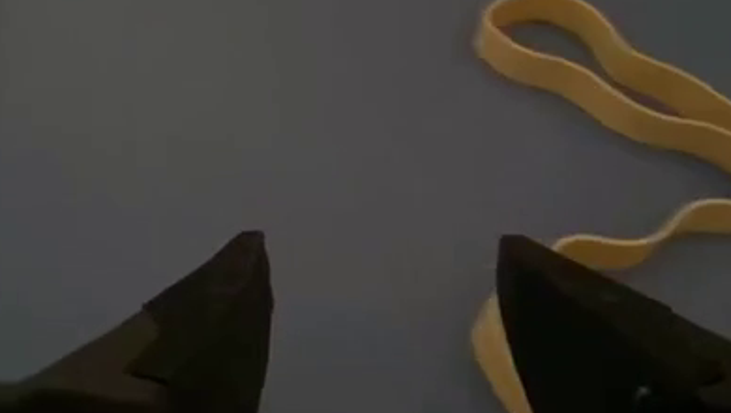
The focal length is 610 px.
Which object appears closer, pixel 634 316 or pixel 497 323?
pixel 634 316

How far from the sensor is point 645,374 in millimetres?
68

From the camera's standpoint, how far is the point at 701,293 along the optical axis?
0.19 metres

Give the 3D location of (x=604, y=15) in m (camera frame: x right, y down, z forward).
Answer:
(0.106, -0.085, 0.269)

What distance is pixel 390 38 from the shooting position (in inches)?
9.63

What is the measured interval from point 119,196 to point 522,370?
0.14m

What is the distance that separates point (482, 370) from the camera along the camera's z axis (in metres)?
0.17

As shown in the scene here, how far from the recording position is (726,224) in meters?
0.21

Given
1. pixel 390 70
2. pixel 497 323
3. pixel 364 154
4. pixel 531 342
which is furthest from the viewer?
pixel 390 70

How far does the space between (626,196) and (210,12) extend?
173 millimetres

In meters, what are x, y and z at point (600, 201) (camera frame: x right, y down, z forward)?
(0.079, -0.002, 0.210)

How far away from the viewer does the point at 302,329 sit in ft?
0.57

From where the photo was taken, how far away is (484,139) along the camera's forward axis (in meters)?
0.22

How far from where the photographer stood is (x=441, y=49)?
24.4cm

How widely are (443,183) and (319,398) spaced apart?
0.08 metres

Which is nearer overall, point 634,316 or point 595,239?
point 634,316

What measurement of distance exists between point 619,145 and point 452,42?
7.6cm
